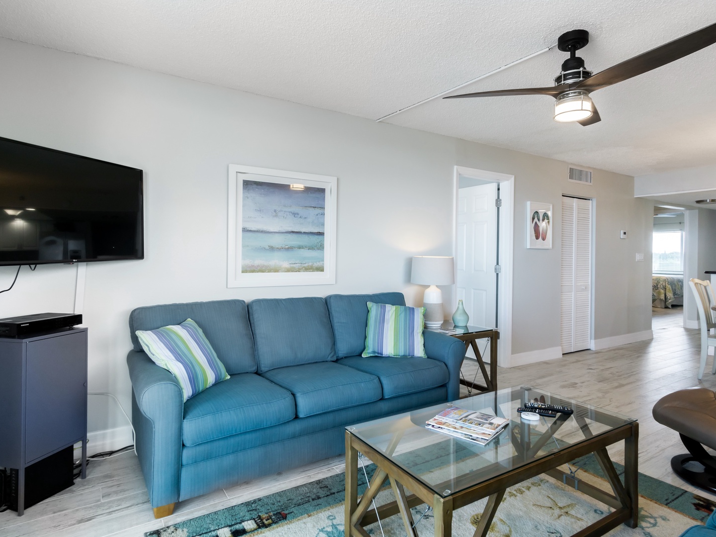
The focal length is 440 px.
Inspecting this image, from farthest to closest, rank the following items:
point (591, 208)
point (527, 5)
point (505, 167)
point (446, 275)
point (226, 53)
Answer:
point (591, 208)
point (505, 167)
point (446, 275)
point (226, 53)
point (527, 5)

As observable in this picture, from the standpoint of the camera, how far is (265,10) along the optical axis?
6.94 feet

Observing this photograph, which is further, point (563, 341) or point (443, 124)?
point (563, 341)

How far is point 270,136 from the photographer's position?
3.27 m

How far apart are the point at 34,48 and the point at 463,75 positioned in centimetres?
251

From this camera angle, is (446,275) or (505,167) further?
(505,167)

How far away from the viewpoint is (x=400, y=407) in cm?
274

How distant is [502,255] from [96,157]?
12.5 feet

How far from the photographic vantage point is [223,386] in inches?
95.5

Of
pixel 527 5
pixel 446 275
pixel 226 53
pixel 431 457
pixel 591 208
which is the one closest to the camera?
pixel 431 457

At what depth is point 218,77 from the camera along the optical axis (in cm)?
292

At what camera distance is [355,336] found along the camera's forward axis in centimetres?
323

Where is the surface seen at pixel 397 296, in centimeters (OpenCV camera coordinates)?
(33, 24, 366)

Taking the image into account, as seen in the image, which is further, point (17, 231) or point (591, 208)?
point (591, 208)

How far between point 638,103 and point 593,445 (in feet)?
8.78

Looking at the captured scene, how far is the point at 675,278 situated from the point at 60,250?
12.1 meters

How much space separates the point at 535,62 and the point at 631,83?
2.62ft

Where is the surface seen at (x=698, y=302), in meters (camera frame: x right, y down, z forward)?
(3.43, 0.34, 4.36)

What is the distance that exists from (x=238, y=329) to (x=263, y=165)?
121 centimetres

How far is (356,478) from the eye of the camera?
181cm

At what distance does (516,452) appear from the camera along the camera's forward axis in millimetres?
1702

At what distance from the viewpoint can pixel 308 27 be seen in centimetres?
227

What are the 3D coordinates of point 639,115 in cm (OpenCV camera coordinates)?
(228, -124, 351)
